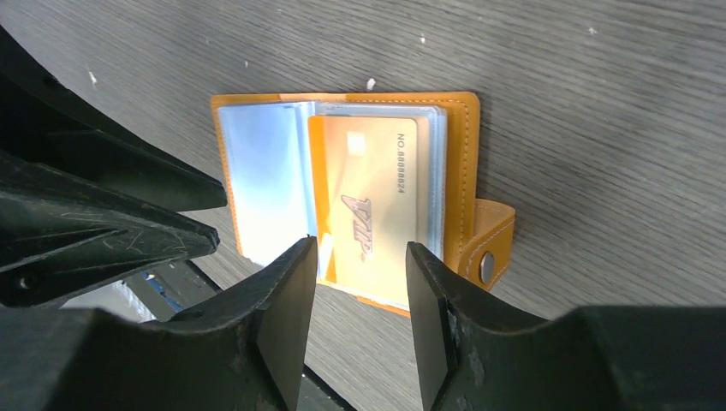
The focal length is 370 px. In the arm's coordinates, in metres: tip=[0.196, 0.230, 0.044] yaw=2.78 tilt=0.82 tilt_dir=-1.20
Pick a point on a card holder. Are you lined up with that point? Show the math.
Card holder: pixel (477, 218)
Spot straight below the gripper: (386, 232)
Error right in the picture ≈ 0.039 m
Error up in the picture ≈ 0.014 m
Picture right, in the arm's axes = (cos(yaw), sin(yaw)) = (cos(2.78), sin(2.78)) = (-0.935, 0.354)
Picture up, in the arm's axes = (-sin(yaw), cos(yaw)) = (-0.354, -0.935)
Move = error right * picture right + error up * picture up = 0.039 * (-0.935, 0.354) + 0.014 * (-0.354, -0.935) = (-0.041, 0.001) m
Goal = tip + move = (0.196, 0.230) + (-0.041, 0.001) = (0.155, 0.231) m
Length of the move = sqrt((-0.041)^2 + 0.001^2) = 0.041 m
Lined up (within 0.02 m)? 0.041 >= 0.02, so no
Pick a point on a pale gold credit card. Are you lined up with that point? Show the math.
Pale gold credit card: pixel (371, 153)
Spot straight below the gripper: (386, 232)
Error right in the picture ≈ -0.007 m
Error up in the picture ≈ 0.035 m
Picture right, in the arm's axes = (cos(yaw), sin(yaw)) = (cos(2.78), sin(2.78)) = (-0.935, 0.354)
Picture up, in the arm's axes = (-sin(yaw), cos(yaw)) = (-0.354, -0.935)
Move = error right * picture right + error up * picture up = -0.007 * (-0.935, 0.354) + 0.035 * (-0.354, -0.935) = (-0.006, -0.035) m
Goal = tip + move = (0.196, 0.230) + (-0.006, -0.035) = (0.190, 0.195) m
Length of the move = sqrt((-0.006)^2 + (-0.035)^2) = 0.036 m
Lined up (within 0.02 m)? 0.036 >= 0.02, so no
